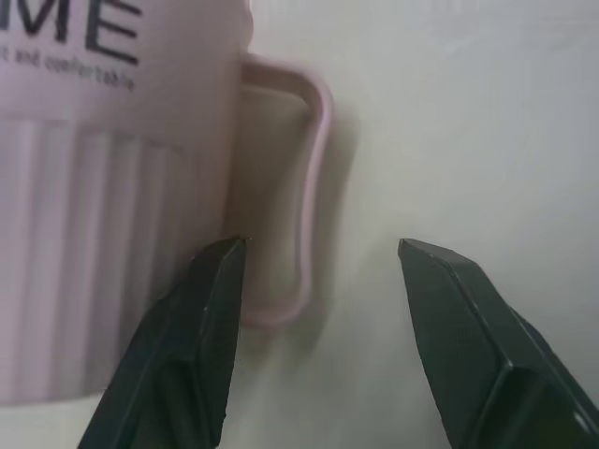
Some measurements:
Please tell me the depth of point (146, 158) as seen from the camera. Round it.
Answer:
Estimated at 3in.
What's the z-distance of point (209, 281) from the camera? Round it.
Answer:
It's 3in away.
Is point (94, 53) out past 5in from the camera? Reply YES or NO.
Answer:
NO
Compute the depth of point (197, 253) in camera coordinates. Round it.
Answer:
Depth: 3in.
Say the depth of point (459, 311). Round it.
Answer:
Approximately 3in.
